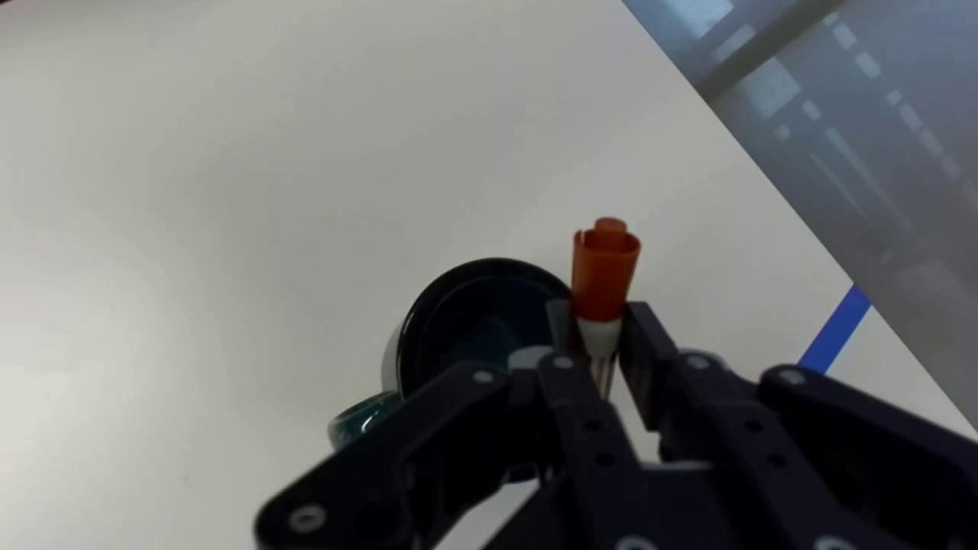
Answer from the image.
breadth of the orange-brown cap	1.7 cm.
